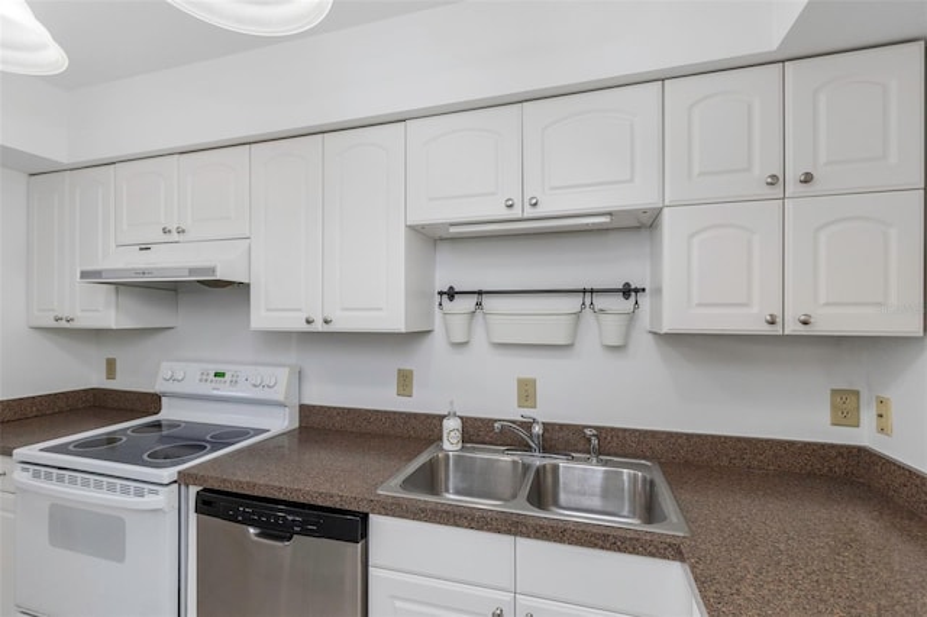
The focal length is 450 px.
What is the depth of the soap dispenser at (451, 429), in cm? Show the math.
Endpoints: (452, 401), (451, 451)
Actual span: about 19.4 cm
Span in the image = sqrt((452 - 451)^2 + (451 - 401)^2) = 50 px
Distance from the camera = focal length * actual span / span in the image = 450 * 19.4 / 50 = 174.6 cm
